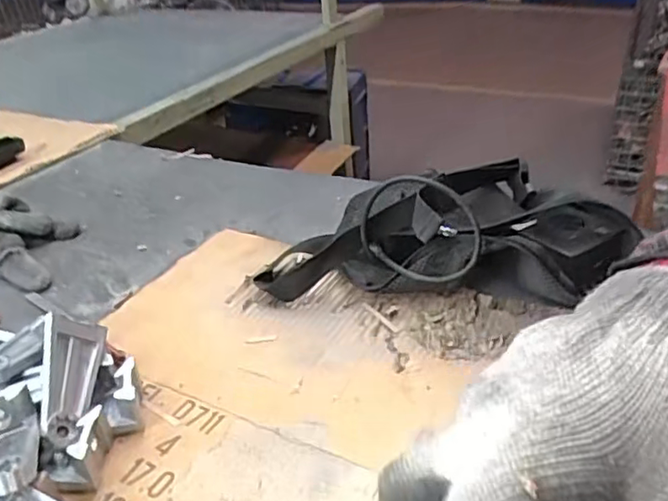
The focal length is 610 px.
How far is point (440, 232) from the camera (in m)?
0.496
